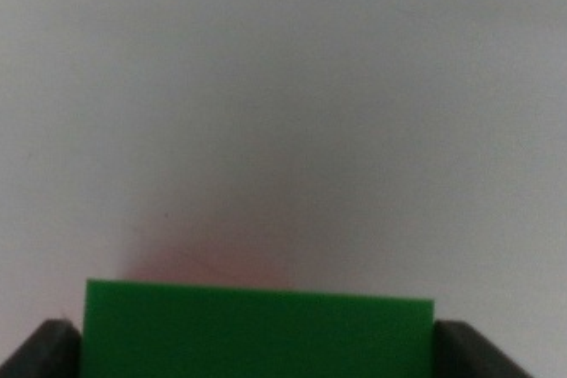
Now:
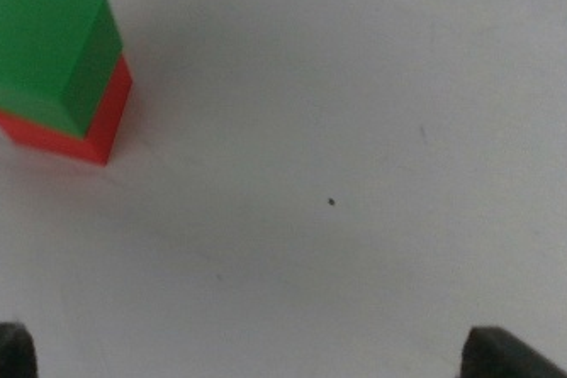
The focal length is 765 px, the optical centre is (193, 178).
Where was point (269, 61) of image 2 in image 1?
[513, 128]
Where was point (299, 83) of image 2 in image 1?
out of view
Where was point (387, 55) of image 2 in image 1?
out of view
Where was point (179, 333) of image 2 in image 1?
out of view
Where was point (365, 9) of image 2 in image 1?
out of view
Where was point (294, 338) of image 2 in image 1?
out of view
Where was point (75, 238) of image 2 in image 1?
out of view
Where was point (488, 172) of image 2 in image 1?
out of view
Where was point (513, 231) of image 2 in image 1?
out of view
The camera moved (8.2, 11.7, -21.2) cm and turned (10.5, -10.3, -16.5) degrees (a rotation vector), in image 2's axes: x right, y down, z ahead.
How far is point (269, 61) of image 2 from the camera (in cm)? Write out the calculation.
Match in image 1: (513, 128)
Lens distortion: small
Corrected for the turn = (513, 128) rotated by (-10.5, 10.3, 16.5) degrees = (675, 395)
Disparity in x = 675 - 269 = 406 px
Pixels from centre = 675 - 193 = 482 px
Depth = (focal length * move right - pixels from centre * move ahead) / disparity = (765 * 8.2 - 482 * (-21.2)) / 406 = (6273 - (-10218.4)) / 406 = 16491.4 / 406 = 40.6 cm
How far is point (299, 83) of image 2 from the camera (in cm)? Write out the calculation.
Match in image 1: out of view, so can't triangulate
Depth by eye: about 40.2 cm
